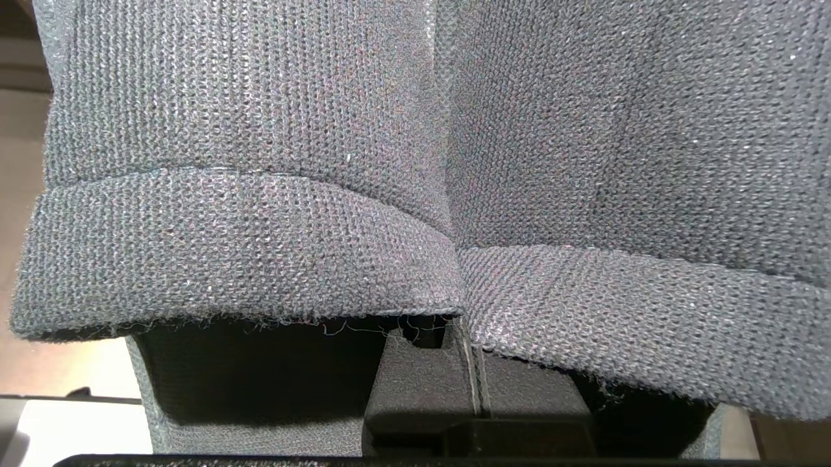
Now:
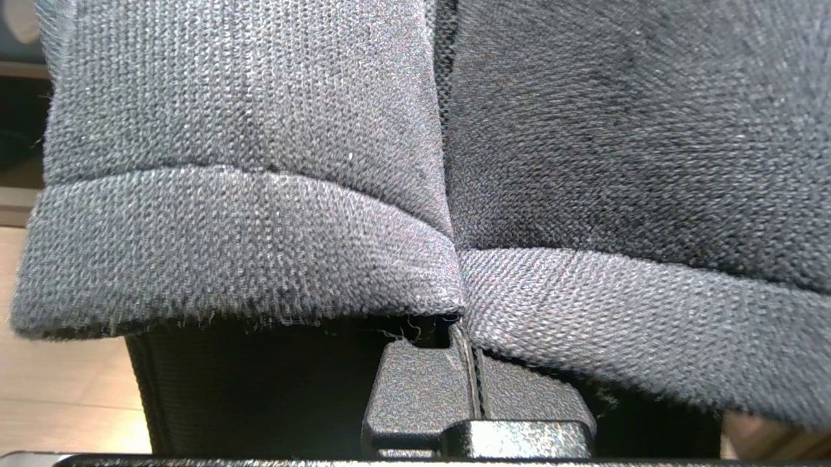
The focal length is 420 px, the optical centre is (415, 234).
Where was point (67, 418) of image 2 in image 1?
out of view
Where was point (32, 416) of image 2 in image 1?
out of view
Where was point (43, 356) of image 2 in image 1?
out of view
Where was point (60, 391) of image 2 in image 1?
out of view
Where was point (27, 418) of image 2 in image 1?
out of view
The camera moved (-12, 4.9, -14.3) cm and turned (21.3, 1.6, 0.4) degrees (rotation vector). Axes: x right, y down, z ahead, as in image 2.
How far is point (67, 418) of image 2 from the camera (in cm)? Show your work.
In image 1: out of view, so can't triangulate
Estimated depth ~ 72.2 cm
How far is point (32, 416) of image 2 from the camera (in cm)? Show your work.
In image 1: out of view, so can't triangulate
Estimated depth ~ 72.3 cm
